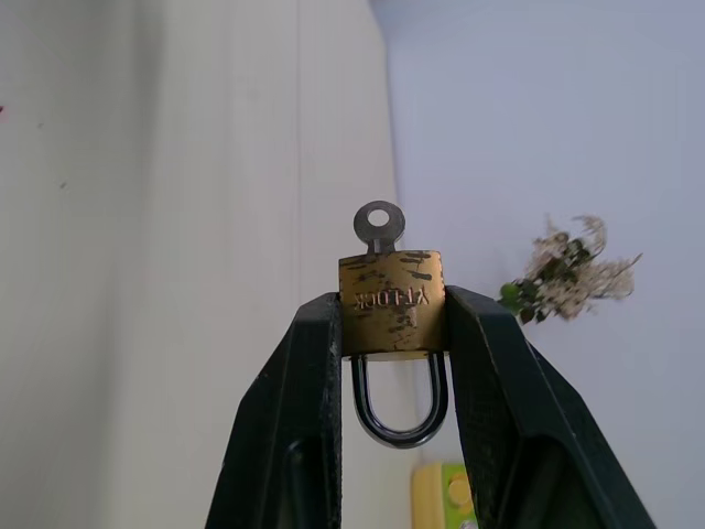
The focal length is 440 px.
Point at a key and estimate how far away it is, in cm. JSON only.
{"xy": [378, 227], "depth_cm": 10.8}
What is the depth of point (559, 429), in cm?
6.0
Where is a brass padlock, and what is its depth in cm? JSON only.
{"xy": [391, 303], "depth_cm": 9.4}
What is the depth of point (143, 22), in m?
0.213
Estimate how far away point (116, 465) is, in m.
0.164
